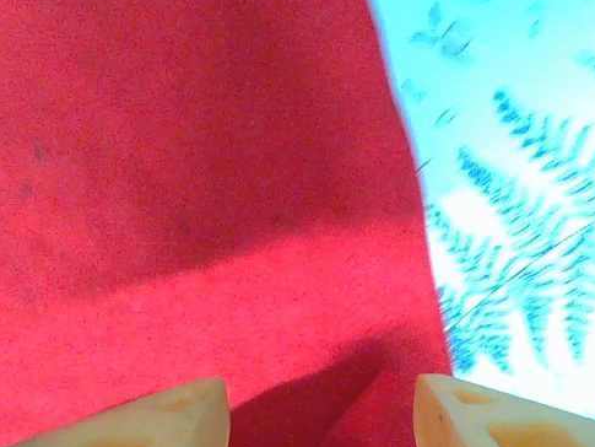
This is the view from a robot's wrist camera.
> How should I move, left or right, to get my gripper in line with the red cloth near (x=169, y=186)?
left
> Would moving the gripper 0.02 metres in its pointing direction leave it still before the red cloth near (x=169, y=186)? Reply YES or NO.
YES
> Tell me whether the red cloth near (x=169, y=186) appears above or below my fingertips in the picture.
above
